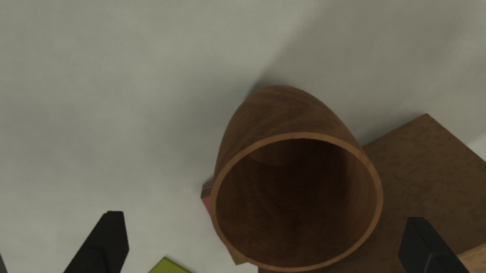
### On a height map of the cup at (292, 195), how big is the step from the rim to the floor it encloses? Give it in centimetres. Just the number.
8.3

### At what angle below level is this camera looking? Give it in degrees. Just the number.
64

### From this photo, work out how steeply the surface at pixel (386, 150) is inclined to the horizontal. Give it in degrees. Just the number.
90

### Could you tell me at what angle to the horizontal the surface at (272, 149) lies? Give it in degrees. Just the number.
0

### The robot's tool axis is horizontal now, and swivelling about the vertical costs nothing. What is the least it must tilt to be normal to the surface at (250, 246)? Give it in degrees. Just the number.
0

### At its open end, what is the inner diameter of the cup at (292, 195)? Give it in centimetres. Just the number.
7.0

